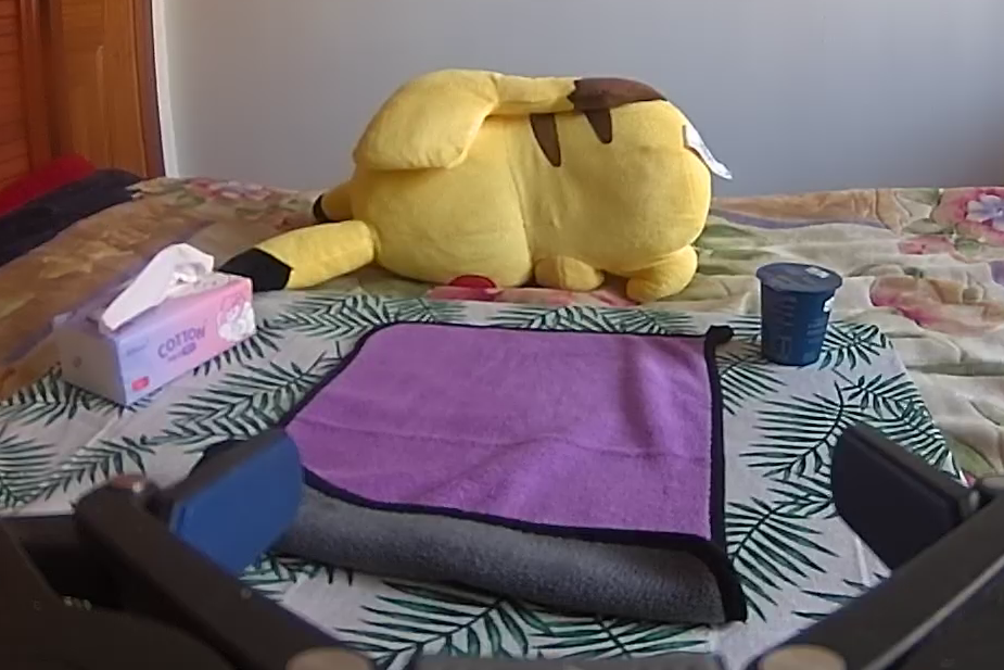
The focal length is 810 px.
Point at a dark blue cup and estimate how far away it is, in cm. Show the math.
Pixel: (797, 294)
Edges: (799, 263), (799, 365)
Span in the image = 365 - 263 = 102 px
Real span ≈ 7.9 cm
Distance from the camera = focal length · real span / span in the image = 810 · 7.9 / 102 = 62.7 cm
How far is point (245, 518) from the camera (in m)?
0.103
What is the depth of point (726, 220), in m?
1.010
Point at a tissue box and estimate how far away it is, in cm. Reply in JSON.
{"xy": [188, 329], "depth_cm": 56.4}
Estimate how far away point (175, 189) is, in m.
1.069
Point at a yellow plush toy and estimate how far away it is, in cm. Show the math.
Pixel: (562, 182)
Edges: (473, 273), (479, 71)
Span in the image = √((479 - 473)² + (273 - 71)²) = 202 px
Real span ≈ 21.2 cm
Distance from the camera = focal length · real span / span in the image = 810 · 21.2 / 202 = 85.0 cm
